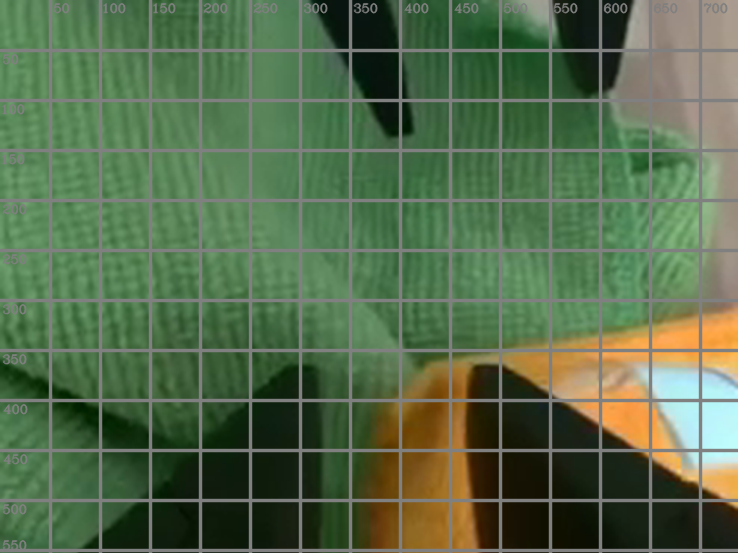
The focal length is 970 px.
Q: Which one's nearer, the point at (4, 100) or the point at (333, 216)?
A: The point at (4, 100).
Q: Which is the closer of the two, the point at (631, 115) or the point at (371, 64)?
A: The point at (371, 64).
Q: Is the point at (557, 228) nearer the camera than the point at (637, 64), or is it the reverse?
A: The point at (557, 228).
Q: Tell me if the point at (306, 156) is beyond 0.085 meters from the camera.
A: Yes.
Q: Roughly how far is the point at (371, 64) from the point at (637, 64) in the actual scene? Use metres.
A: 0.097 meters.
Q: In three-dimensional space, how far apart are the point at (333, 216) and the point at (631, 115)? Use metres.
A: 0.075 meters.
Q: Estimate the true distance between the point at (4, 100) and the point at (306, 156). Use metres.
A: 0.052 meters.
